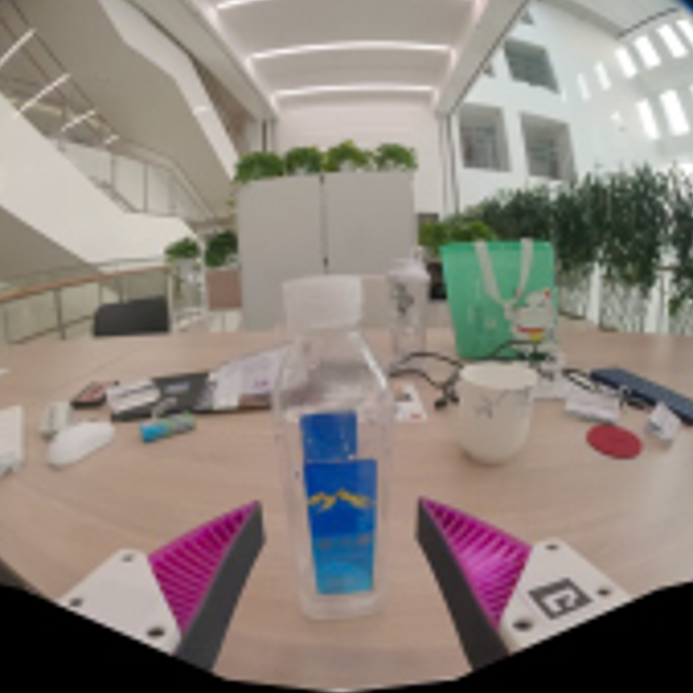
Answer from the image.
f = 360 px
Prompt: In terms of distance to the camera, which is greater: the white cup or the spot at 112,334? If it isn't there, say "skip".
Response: spot at 112,334

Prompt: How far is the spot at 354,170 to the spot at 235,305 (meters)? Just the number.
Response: 1.645

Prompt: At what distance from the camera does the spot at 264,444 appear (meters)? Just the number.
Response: 0.425

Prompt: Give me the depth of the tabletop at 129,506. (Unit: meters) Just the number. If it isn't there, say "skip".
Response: 0.285

